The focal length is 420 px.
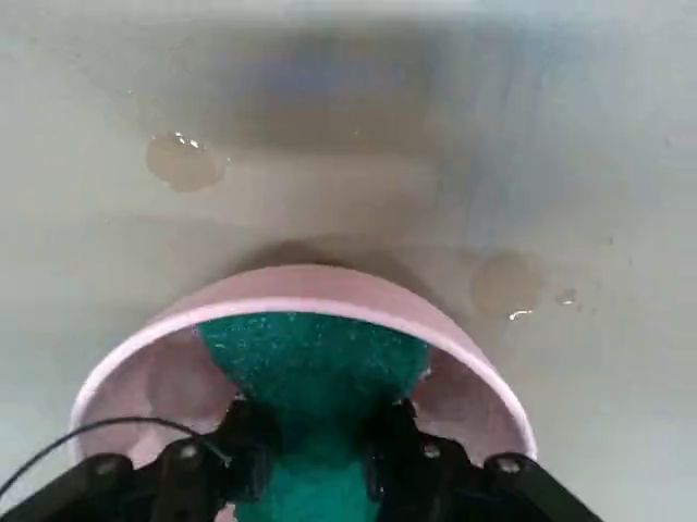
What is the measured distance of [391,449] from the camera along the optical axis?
0.108 meters

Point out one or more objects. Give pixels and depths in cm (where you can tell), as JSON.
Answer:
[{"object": "sponge", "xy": [312, 363], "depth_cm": 12.3}, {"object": "pink bowl", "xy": [122, 361]}]

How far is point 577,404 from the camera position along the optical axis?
179 mm

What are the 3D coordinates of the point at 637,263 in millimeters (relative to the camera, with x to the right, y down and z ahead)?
(101, -1, 148)

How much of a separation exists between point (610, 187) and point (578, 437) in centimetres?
11.8

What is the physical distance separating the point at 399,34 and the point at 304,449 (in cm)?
12.4

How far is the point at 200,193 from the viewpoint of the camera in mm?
142

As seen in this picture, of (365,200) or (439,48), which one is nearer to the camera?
(439,48)

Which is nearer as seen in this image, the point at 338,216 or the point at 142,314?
the point at 338,216

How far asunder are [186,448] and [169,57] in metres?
0.109

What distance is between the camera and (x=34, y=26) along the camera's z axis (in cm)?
12.1

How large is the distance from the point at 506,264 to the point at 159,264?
0.127 m

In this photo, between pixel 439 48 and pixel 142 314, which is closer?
pixel 439 48

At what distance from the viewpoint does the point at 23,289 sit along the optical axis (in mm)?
164

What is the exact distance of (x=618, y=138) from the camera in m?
0.128

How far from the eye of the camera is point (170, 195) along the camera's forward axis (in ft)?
0.470

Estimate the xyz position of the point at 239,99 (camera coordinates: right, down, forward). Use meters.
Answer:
(-0.034, -0.051, 0.128)

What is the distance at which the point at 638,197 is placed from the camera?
0.136 m
